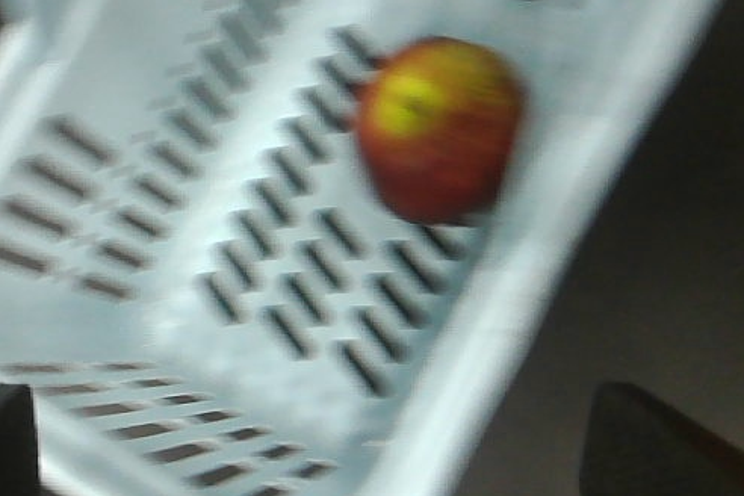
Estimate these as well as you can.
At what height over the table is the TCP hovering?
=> 9.5 in
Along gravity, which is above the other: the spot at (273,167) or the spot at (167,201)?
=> The spot at (167,201)
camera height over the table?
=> 14.3 in
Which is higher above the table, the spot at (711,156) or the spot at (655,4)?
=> The spot at (655,4)
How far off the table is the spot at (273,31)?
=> 1.9 in
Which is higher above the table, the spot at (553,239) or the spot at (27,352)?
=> The spot at (553,239)
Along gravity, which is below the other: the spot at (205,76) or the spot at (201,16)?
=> The spot at (205,76)
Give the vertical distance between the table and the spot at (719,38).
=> 0.0 in
